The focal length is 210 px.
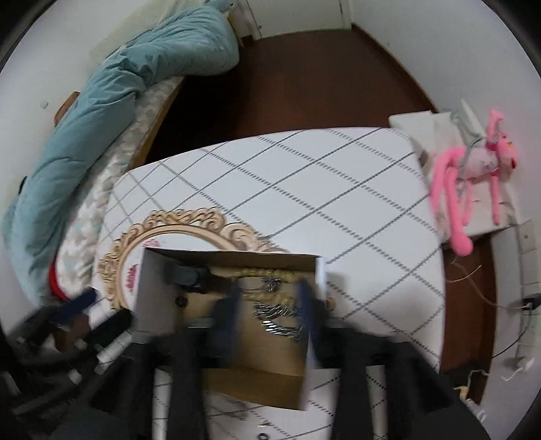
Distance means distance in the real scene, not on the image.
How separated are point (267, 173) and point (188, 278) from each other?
0.159m

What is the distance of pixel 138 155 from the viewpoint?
1.519 feet

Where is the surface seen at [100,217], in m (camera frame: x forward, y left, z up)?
(0.360, 0.383, 0.029)

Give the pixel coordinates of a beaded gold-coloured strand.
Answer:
(267, 272)

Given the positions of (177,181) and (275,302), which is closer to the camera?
(275,302)

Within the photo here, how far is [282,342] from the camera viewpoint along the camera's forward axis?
0.629ft

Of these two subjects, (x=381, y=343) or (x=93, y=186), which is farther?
(x=93, y=186)

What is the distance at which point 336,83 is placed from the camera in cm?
88.1

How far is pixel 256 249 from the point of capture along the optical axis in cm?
23.2

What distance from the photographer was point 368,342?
0.066 meters

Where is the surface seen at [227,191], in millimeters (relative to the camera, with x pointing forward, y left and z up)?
(268, 55, 51)

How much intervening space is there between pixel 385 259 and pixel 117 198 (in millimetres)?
473

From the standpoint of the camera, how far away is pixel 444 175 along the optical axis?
0.399m

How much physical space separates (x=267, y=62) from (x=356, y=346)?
5.244 feet

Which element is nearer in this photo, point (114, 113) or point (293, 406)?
point (293, 406)

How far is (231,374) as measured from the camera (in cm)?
17.1

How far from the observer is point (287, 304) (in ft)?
0.658

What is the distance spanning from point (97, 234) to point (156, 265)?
30.3cm
